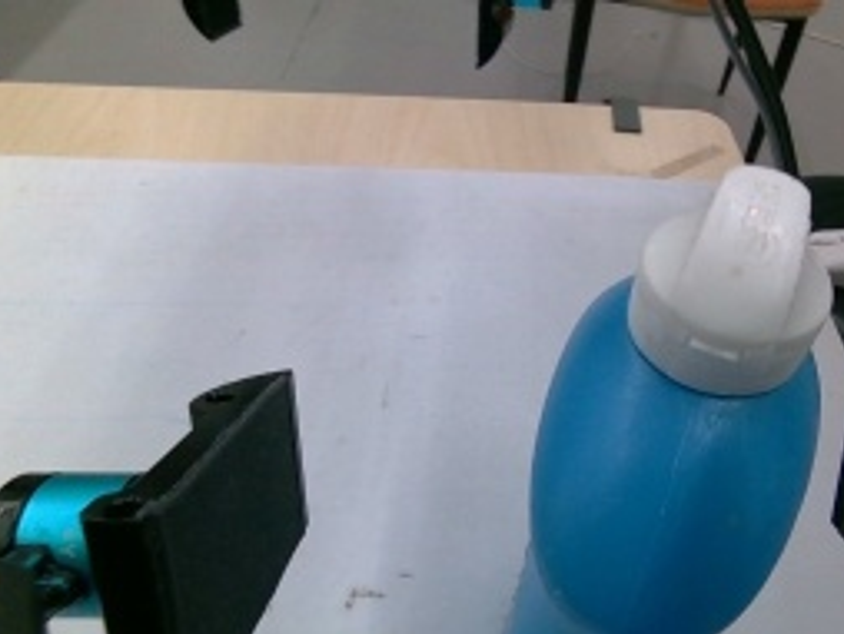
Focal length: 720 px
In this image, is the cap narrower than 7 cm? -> yes
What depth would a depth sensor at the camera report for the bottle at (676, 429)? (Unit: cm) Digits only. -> 12
